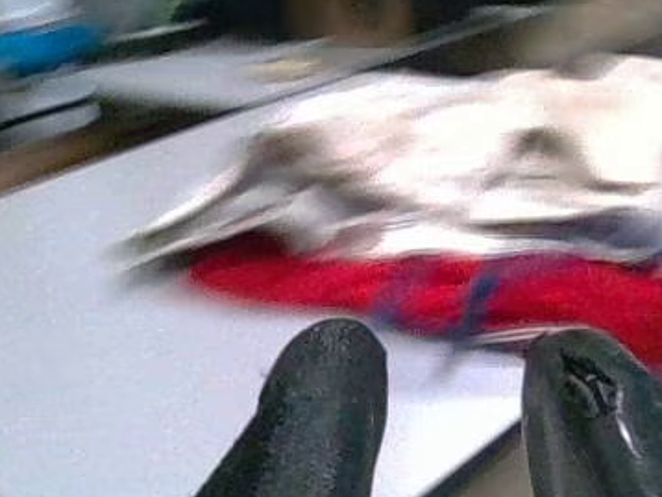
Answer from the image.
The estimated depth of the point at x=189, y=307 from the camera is 524 millimetres.
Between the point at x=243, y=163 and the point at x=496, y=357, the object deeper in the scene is the point at x=243, y=163.
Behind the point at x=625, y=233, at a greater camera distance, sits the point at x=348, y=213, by 76 millimetres.
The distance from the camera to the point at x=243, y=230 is 553 millimetres.
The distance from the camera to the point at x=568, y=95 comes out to 724 millimetres.
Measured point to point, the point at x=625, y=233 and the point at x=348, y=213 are 197 millimetres apart.
